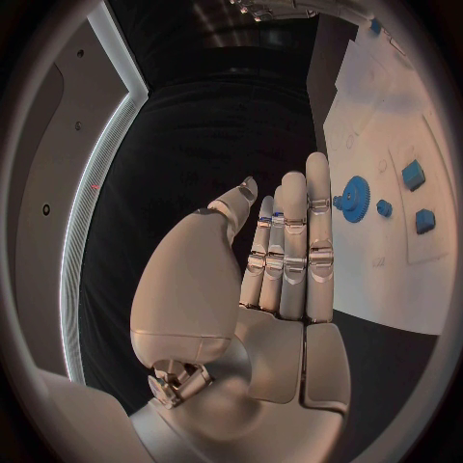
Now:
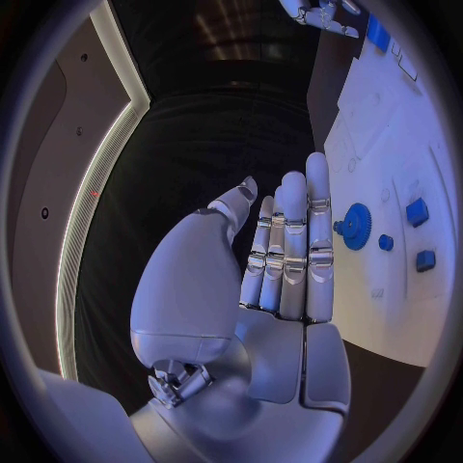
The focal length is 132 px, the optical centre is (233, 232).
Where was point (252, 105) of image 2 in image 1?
[251, 91]
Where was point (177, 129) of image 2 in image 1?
[177, 118]
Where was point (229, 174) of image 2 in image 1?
[229, 159]
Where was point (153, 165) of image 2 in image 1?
[153, 154]
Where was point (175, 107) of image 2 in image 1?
[173, 96]
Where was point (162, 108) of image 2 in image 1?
[161, 98]
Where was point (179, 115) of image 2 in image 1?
[178, 103]
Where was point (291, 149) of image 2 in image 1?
[291, 134]
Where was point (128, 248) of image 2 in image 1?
[130, 237]
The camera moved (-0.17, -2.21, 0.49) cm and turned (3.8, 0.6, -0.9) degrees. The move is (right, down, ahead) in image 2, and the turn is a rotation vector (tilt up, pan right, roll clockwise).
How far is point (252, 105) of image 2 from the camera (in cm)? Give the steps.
Match in image 1: (251, 91)
Lens distortion: too large to triangulate
Estimated depth ≈ 90.4 cm
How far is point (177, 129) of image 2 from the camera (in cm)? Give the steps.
Match in image 1: (177, 118)
Lens distortion: too large to triangulate
Estimated depth ≈ 97.9 cm
